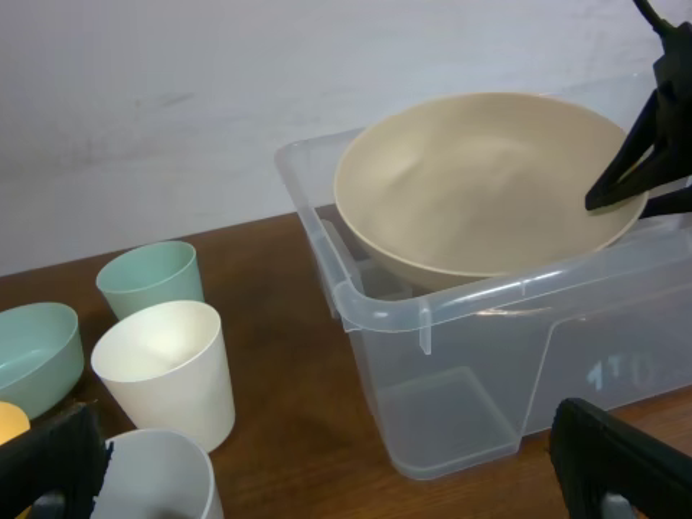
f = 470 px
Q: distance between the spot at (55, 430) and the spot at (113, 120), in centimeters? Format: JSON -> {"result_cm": 53.4}
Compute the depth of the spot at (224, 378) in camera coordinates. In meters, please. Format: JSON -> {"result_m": 0.291}
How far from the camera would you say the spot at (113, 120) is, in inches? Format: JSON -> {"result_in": 20.8}
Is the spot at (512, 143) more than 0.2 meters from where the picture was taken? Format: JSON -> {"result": true}
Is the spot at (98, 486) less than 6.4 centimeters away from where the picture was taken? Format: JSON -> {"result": false}
